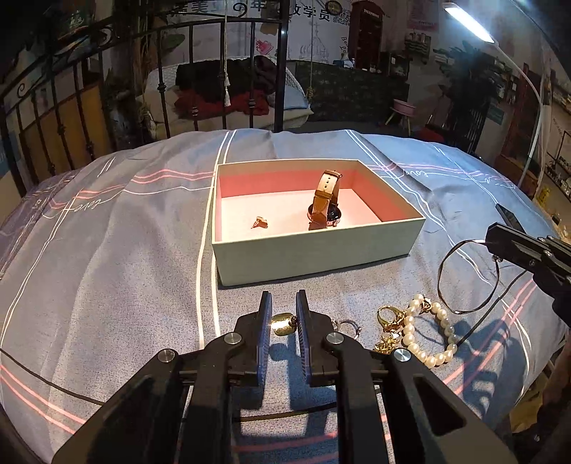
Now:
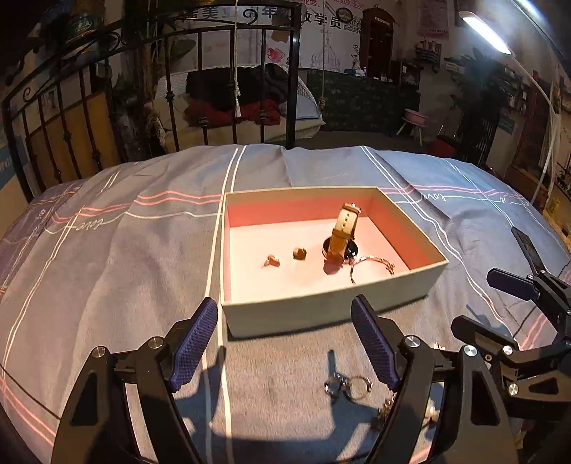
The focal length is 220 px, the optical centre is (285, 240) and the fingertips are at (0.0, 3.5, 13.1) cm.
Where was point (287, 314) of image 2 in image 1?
[275, 257]
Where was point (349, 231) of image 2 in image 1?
[330, 191]
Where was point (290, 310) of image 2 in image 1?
[277, 253]
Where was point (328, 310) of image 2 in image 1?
[313, 254]
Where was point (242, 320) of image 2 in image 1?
[232, 263]
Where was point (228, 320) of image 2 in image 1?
[219, 264]
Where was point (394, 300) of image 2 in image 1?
[376, 255]
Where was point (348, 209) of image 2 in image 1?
[329, 174]
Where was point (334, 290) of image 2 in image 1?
[316, 232]
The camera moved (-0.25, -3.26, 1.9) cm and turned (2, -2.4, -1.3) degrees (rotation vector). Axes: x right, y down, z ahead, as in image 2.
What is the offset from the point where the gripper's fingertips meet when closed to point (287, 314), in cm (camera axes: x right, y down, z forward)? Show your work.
Same point in image 1: (275, 257)
Lens distortion: too large to triangulate
Depth by eye ≈ 14.8 cm
Right of the camera ≈ 0.2 cm
Down from the camera ≈ 5.2 cm
Offset = (right, down, depth) - fingertips = (0.2, 5.2, 14.8) - (0.0, 3.5, 13.1) = (0.2, 1.7, 1.7) cm
Between the fingers? no
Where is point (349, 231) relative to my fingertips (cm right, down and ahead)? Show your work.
Same point in image 1: (330, 191)
Lens distortion: small
With the camera's turn undone = (330, 191) rotated by (-2, 2.4, 1.3) degrees = (340, 200)
Parallax in y = 200 - 231 = -31 px
Pixels from centre = 200 - 240 = -40 px
Depth = (focal length × move down - pixels from centre × move ahead) / parallax = (220 × (-3.26) - (-40) × 1.9) / (-31) = (-717.2 - (-76)) / (-31) = -641.2 / (-31) = 20.7 cm
Right of the camera ≈ 6.2 cm
Down from the camera ≈ -0.9 cm
Offset = (right, down, depth) - fingertips = (6.2, -0.9, 20.7) - (0.0, 3.5, 13.1) = (6.2, -4.4, 7.6) cm
Between the fingers? no
